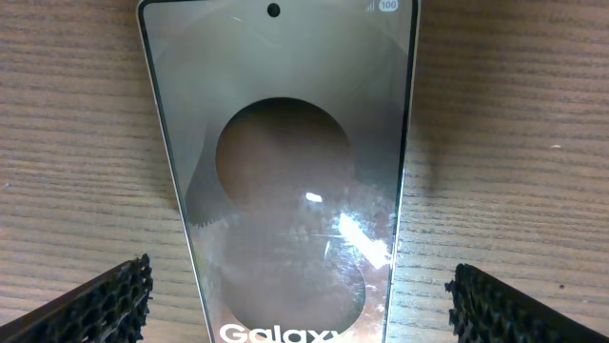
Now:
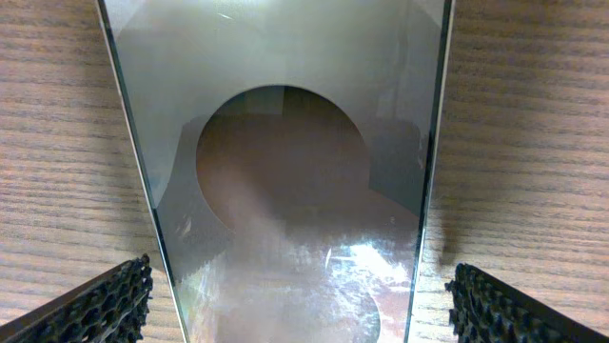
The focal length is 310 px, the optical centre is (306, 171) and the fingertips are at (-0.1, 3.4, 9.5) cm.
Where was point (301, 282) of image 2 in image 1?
[300, 257]
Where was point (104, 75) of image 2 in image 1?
[142, 88]
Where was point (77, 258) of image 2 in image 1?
[113, 238]
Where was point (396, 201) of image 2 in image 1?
[376, 189]
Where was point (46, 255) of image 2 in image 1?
[86, 236]
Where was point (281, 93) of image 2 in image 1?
[283, 104]
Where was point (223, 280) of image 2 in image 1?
[234, 254]
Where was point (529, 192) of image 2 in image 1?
[487, 183]
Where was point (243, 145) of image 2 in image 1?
[254, 144]
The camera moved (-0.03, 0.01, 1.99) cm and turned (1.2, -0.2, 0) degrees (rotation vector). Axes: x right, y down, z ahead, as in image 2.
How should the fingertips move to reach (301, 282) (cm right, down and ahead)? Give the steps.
Same point in image 1: (300, 257)
Lens distortion: small, but the shift is too small to rely on once the turn is undone
Depth ≈ 10.0 cm
Right of the camera = (x - centre x) × depth / focal length = (301 - 306) × 10.0 / 310 = -0.2 cm
Down from the camera = (y - centre y) × depth / focal length = (282 - 171) × 10.0 / 310 = 3.6 cm
Offset = (right, down, depth) - fingertips = (-0.2, 3.6, 10.0) - (-0.1, 3.4, 9.5) = (-0.1, 0.2, 0.5) cm
Between the fingers? yes
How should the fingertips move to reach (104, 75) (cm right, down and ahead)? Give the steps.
Same point in image 1: (142, 88)
Lens distortion: small
Corrected for the turn = (142, 88) rotated by (-1.2, 0.2, 0) degrees = (144, 95)
Shift in x = 144 - 104 = 40 px
Pixels from centre = 144 - 306 = -162 px
Depth = (focal length × move right - pixels from centre × move ahead) / shift = (310 × (-0.03) - (-162) × 1.99) / 40 = (-9.3 - (-322.38)) / 40 = 313.08 / 40 = 7.8 cm
Right of the camera = (x - centre x) × depth / focal length = (104 - 306) × 7.8 / 310 = -5.1 cm
Down from the camera = (y - centre y) × depth / focal length = (75 - 171) × 7.8 / 310 = -2.4 cm
Offset = (right, down, depth) - fingertips = (-5.1, -2.4, 7.8) - (-0.1, 3.4, 9.5) = (-5.0, -5.8, -1.7) cm
Between the fingers? no
